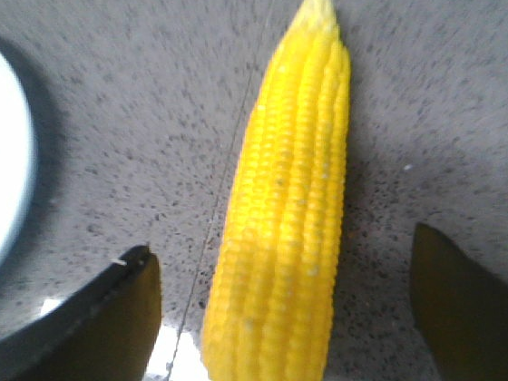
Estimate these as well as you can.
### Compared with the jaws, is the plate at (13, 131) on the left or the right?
Left

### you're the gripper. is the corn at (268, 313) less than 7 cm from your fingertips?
Yep

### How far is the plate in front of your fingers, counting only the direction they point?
11.2 cm

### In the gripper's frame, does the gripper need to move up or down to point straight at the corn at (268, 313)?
Down

